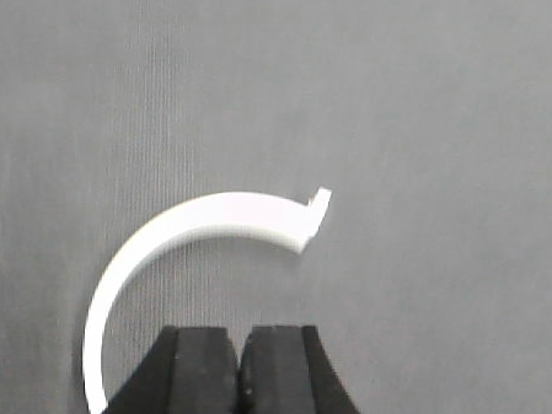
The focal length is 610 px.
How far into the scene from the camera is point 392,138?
0.398m

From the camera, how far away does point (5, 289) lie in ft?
0.963

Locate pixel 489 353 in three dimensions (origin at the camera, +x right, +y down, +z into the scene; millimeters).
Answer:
(120, 82, 359)

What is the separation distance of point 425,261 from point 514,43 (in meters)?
0.203

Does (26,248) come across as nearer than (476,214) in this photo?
Yes

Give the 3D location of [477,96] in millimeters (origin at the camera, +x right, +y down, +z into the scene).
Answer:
(139, -77, 435)

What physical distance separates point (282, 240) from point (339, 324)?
0.182 ft

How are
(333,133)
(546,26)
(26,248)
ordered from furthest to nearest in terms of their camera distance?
(546,26) > (333,133) > (26,248)

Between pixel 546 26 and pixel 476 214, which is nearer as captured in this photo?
pixel 476 214

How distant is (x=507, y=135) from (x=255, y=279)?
0.212m

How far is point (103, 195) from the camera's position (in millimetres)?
324

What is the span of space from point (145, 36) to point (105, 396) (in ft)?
0.706

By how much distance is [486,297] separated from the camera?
37.2 centimetres

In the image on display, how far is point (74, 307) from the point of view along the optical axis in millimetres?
299

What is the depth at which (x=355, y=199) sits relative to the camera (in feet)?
1.218

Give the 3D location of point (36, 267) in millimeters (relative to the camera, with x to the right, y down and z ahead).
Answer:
(-121, 30, 301)

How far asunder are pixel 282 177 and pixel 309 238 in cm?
4.1

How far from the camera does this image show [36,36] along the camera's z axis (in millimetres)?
350

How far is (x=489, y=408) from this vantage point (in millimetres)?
346

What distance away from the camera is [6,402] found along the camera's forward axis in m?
0.278

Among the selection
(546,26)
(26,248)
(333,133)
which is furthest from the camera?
(546,26)

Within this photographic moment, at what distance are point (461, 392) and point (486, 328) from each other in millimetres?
42
